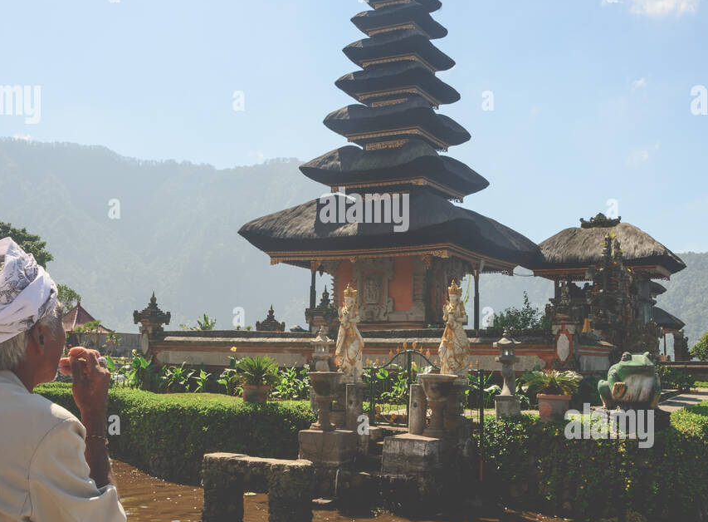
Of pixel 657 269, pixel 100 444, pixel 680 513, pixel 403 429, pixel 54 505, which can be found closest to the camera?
pixel 54 505

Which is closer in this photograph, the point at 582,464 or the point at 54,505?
the point at 54,505

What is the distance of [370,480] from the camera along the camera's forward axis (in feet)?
33.9

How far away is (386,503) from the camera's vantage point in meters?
10.3

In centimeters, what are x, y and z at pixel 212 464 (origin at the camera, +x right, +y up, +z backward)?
(-179, -257, -896)

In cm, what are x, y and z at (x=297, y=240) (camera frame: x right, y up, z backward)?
(-202, 74, -2523)

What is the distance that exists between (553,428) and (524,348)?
4.81 meters

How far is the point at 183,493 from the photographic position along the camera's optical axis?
11.9 m

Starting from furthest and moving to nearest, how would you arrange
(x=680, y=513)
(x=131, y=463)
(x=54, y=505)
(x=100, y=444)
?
(x=131, y=463)
(x=680, y=513)
(x=100, y=444)
(x=54, y=505)

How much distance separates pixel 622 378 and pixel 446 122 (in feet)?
67.0

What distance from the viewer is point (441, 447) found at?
10.1m

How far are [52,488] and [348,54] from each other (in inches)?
1146

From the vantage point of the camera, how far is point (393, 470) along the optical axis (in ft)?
33.0

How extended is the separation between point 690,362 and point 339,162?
20522 millimetres

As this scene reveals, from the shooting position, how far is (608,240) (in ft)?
57.7

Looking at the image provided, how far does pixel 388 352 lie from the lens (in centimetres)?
1671

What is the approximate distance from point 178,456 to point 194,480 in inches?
25.2

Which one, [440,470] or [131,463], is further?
[131,463]

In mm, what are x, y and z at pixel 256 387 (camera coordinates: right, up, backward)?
(-1800, -2328, -12973)

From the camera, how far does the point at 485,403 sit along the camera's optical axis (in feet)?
44.8

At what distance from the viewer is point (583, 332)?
15.3 meters

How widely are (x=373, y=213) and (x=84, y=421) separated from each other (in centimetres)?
2242

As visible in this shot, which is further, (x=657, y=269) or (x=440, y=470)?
(x=657, y=269)
